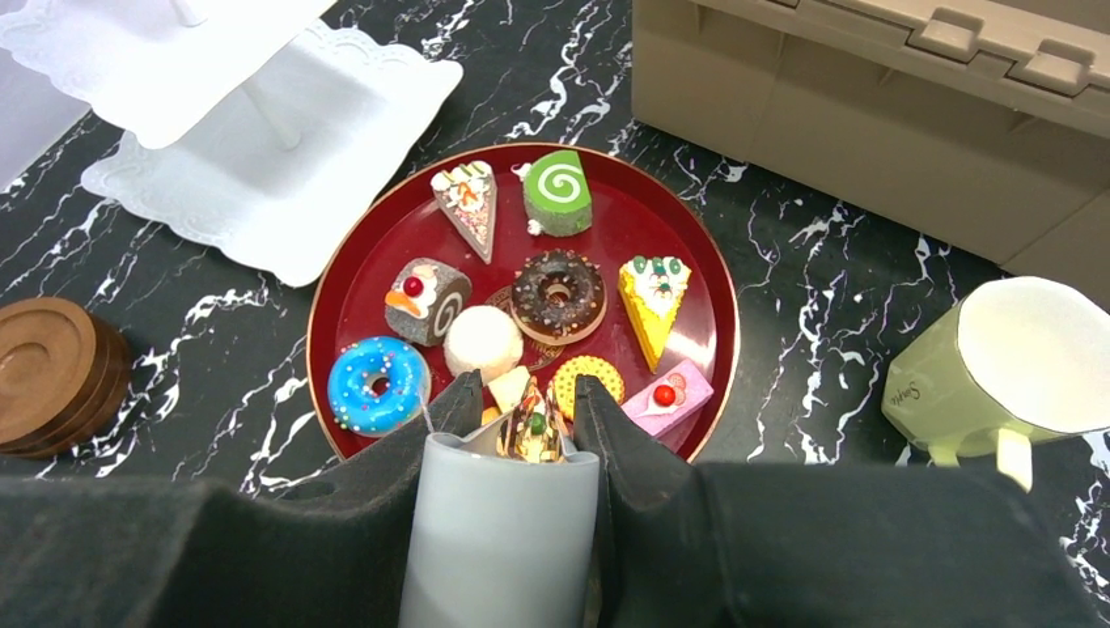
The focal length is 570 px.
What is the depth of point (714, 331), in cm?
40.7
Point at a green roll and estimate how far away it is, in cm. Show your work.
Position in the image: (558, 192)
Opposite edges: (544, 156), (569, 235)
Size in pixels = √((569 − 544)² + (235 − 156)²) = 83 px
Actual size ≈ 6.4 cm
Distance from the camera = focal length × actual size ÷ size in pixels = 570 × 6.4 ÷ 83 = 44.0 cm
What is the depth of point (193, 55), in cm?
35.0
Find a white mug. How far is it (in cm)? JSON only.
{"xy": [504, 537], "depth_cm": 7.6}
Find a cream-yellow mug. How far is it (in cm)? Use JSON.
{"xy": [1008, 368], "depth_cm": 27.9}
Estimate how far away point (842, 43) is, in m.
0.307
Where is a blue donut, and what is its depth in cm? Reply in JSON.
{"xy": [378, 382], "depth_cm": 39.2}
